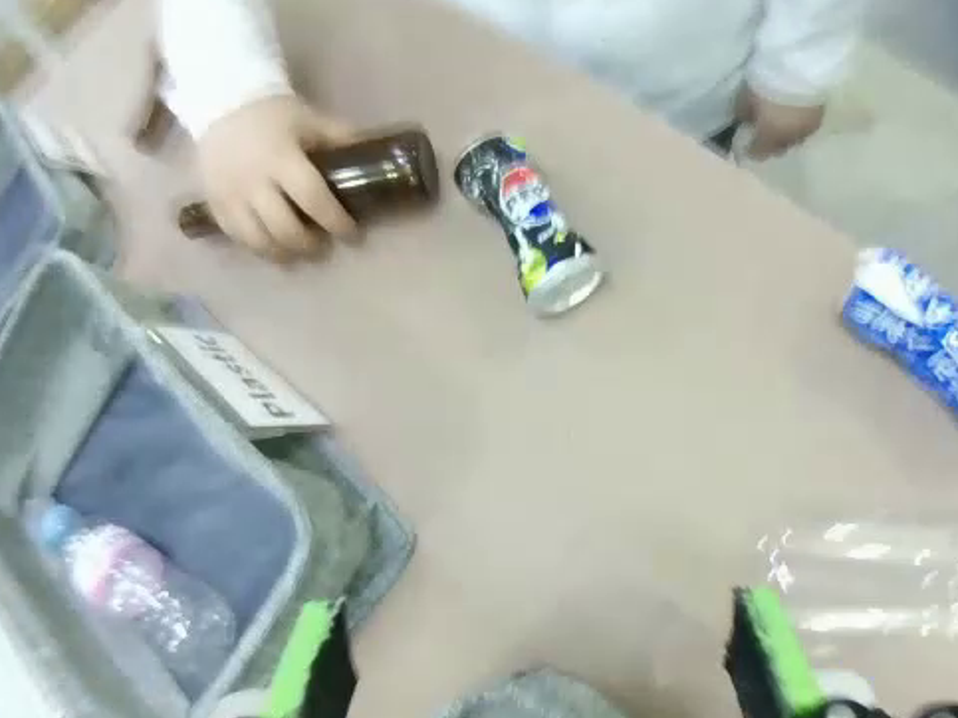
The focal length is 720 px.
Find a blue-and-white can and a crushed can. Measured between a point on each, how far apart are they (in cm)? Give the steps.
Blue-and-white can: at (943, 367), depth ~ 34.9 cm
Crushed can: at (526, 221), depth ~ 40.4 cm
Gap in the image plane ~ 24.5 cm
Depth gap = 40.4 - 34.9 = 5.5 cm
Distance = sqrt(gap in the image plane**2 + depth gap**2) = sqrt(24.5**2 + 5.5**2) = 25.1 cm
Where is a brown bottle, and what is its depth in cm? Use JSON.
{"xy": [377, 171], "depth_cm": 43.5}
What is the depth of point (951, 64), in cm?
134.0
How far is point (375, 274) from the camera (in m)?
0.469
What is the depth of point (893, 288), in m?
0.350
